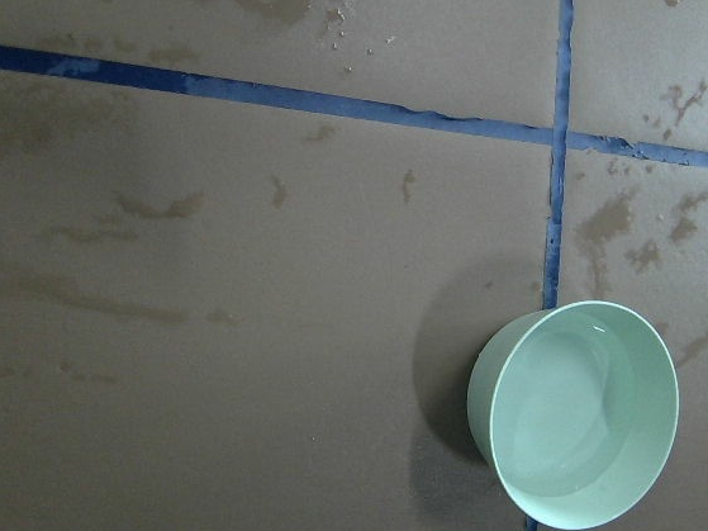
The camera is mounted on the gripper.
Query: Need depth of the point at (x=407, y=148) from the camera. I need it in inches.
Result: 12.4
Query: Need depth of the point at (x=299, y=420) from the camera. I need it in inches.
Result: 11.9
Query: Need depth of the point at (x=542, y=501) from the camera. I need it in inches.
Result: 12.5
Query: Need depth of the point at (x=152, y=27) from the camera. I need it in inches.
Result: 10.7
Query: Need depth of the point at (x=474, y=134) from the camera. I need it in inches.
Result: 12.8
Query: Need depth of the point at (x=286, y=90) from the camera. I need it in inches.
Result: 11.5
